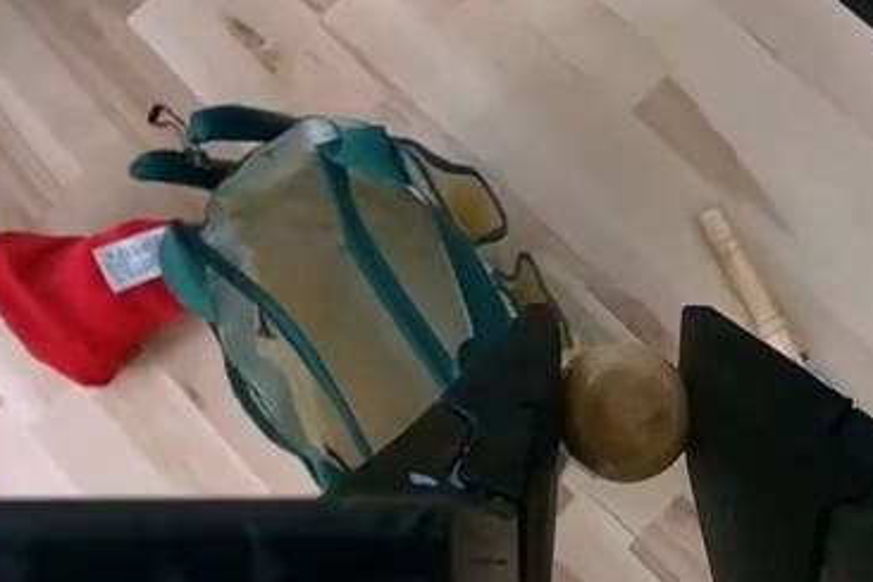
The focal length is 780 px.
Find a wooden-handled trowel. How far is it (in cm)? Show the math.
Location: (623, 406)
Endpoints: (624, 342), (624, 483)
Size in pixels = 483 − 342 = 141 px
Actual size ≈ 1.7 cm
Depth = focal length × actual size / size in pixels = 780 × 1.7 / 141 = 9.4 cm
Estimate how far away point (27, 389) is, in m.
0.489
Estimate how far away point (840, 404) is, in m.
0.075
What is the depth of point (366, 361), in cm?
33.1
